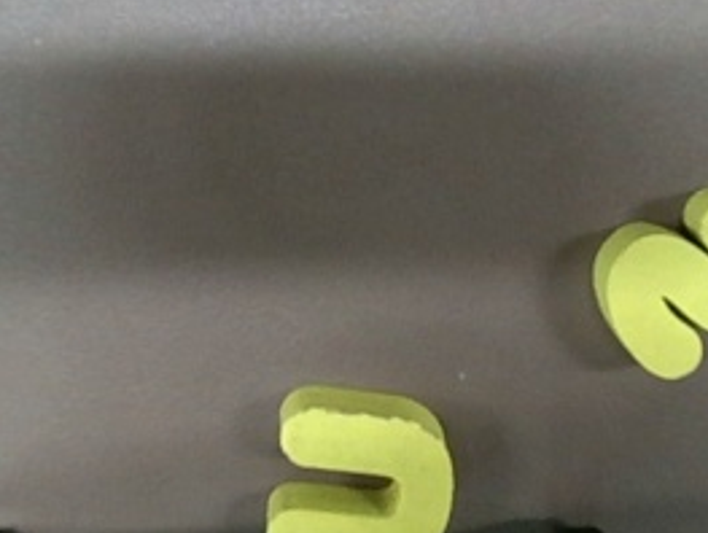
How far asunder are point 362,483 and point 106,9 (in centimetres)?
7.4

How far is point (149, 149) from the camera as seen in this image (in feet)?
0.442

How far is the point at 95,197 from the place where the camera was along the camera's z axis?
136 mm

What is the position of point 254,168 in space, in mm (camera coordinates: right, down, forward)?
(-13, -13, 136)

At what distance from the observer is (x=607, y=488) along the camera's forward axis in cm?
15.2

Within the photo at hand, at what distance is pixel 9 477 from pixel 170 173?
4.9 cm

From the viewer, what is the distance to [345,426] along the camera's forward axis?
141 mm

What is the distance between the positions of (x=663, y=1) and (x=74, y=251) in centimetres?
8.4

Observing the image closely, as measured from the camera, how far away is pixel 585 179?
0.456ft

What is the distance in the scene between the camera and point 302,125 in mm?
135

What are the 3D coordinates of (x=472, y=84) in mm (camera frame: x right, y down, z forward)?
(15, -24, 134)

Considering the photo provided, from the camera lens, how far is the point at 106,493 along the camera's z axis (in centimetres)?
14.8

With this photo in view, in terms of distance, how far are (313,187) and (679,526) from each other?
2.88 inches

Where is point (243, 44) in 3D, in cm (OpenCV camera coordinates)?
(-1.4, -2.8, 13.1)

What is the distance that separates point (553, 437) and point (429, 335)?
0.024m

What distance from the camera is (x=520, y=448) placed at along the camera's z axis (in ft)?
0.491

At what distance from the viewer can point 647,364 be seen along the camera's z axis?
0.140 meters
